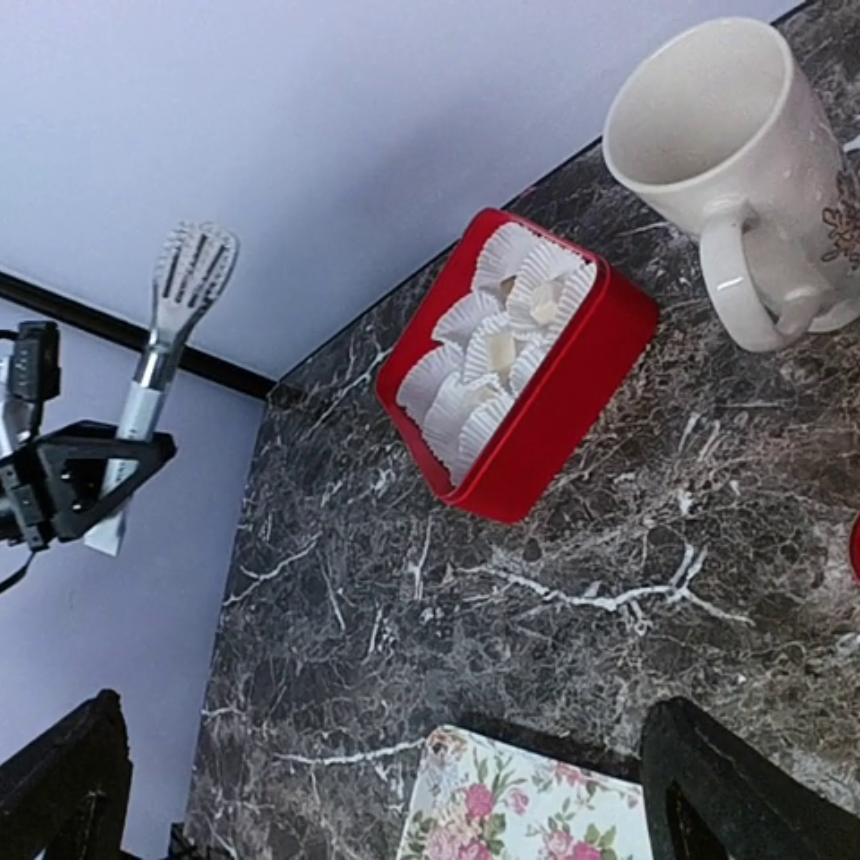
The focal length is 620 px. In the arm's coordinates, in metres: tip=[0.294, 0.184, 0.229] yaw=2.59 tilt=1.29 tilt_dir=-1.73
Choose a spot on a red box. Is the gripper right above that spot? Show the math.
Red box: pixel (604, 339)
Where the gripper would land: (806, 734)
Gap right in the image ≈ -0.035 m
Gap up in the image ≈ 0.237 m
Image right, in the arm's axes = (cos(yaw), sin(yaw)) = (cos(2.59), sin(2.59)) = (-0.852, 0.524)
Image up, in the arm's axes = (-sin(yaw), cos(yaw)) = (-0.524, -0.852)
Move = gap right * image right + gap up * image up = -0.035 * (-0.852, 0.524) + 0.237 * (-0.524, -0.852) = (-0.094, -0.220) m
Goal = tip + move = (0.294, 0.184) + (-0.094, -0.220) = (0.200, -0.036) m
Length of the move = sqrt((-0.094)^2 + (-0.220)^2) = 0.239 m
Lined up (within 0.02 m)? 0.239 >= 0.02, so no
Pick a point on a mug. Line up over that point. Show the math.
Mug: pixel (719, 135)
Where the gripper would land: (806, 734)
Gap right in the image ≈ 0.093 m, after correcting for the viewing angle (in raw pixels, the point is left of the landing spot)
Gap up in the image ≈ 0.232 m
Image right, in the arm's axes = (cos(yaw), sin(yaw)) = (cos(2.59), sin(2.59)) = (-0.852, 0.524)
Image up, in the arm's axes = (-sin(yaw), cos(yaw)) = (-0.524, -0.852)
Move = gap right * image right + gap up * image up = 0.093 * (-0.852, 0.524) + 0.232 * (-0.524, -0.852) = (-0.201, -0.149) m
Goal = tip + move = (0.294, 0.184) + (-0.201, -0.149) = (0.093, 0.035) m
Length of the move = sqrt((-0.201)^2 + (-0.149)^2) = 0.250 m
Lined up already (within 0.02 m)? 0.250 >= 0.02, so no
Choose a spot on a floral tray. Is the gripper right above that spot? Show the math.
Floral tray: pixel (490, 798)
Where the gripper would land: (806, 734)
Gap right in the image ≈ -0.199 m
Gap up in the image ≈ 0.002 m
Image right, in the arm's axes = (cos(yaw), sin(yaw)) = (cos(2.59), sin(2.59)) = (-0.852, 0.524)
Image up, in the arm's axes = (-sin(yaw), cos(yaw)) = (-0.524, -0.852)
Move = gap right * image right + gap up * image up = -0.199 * (-0.852, 0.524) + 0.002 * (-0.524, -0.852) = (0.169, -0.106) m
Goal = tip + move = (0.294, 0.184) + (0.169, -0.106) = (0.463, 0.078) m
Length of the move = sqrt(0.169^2 + (-0.106)^2) = 0.199 m
Lined up (within 0.02 m)? 0.199 >= 0.02, so no
